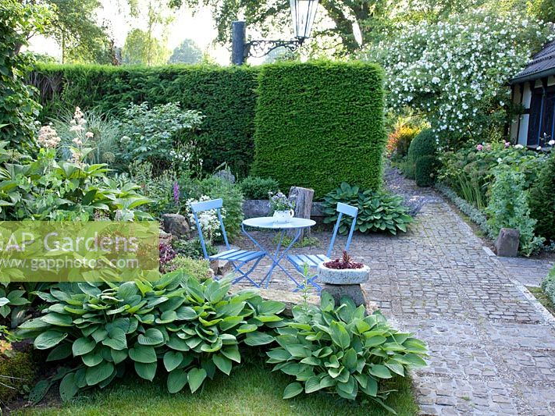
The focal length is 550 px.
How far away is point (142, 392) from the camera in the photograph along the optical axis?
354 centimetres

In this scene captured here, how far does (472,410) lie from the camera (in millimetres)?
3530

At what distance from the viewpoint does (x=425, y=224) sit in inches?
394

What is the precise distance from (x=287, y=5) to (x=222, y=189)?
631 inches

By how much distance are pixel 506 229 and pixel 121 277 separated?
5699 millimetres

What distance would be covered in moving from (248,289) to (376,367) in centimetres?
128

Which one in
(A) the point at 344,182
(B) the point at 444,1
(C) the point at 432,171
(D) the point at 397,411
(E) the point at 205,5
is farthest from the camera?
(E) the point at 205,5

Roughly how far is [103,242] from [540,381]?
11.1 ft

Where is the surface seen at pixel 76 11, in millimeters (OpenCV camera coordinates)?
(-9350, -9135, 25893)

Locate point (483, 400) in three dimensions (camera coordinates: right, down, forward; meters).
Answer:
(1.37, 1.28, 3.67)

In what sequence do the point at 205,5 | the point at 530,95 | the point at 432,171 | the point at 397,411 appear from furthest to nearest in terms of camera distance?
the point at 205,5
the point at 432,171
the point at 530,95
the point at 397,411

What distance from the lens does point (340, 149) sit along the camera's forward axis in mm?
9596

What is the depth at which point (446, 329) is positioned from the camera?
4.94 m

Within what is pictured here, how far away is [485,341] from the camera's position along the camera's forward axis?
4.68 meters

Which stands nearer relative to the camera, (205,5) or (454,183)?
(454,183)

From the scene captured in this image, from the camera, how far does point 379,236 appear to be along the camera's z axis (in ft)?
29.8

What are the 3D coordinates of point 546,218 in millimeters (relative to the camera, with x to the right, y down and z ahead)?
(3832, 144, 7844)

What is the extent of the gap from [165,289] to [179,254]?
6.08ft

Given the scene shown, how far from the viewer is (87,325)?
141 inches

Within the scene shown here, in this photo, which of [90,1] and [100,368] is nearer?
[100,368]

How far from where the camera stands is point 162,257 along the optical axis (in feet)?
15.3

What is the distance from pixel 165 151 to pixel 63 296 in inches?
214

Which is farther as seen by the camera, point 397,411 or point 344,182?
point 344,182
